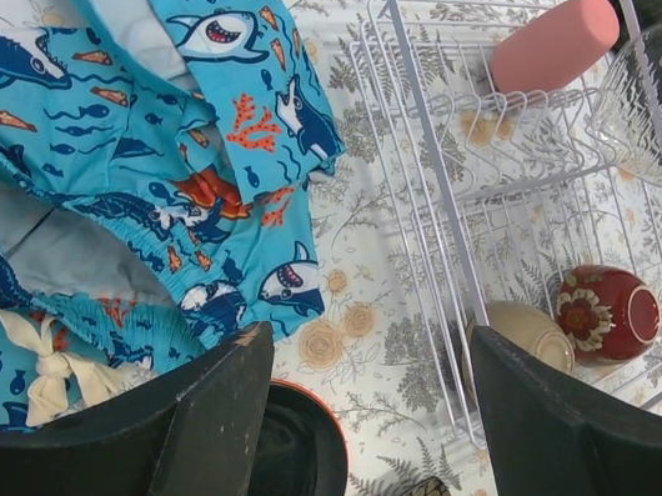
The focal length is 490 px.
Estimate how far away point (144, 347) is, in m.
0.320
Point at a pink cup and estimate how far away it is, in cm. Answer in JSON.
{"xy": [543, 55], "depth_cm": 46.7}
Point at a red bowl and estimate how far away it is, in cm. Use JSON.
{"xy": [607, 311], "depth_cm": 48.3}
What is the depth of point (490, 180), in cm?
52.6
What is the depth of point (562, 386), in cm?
9.4
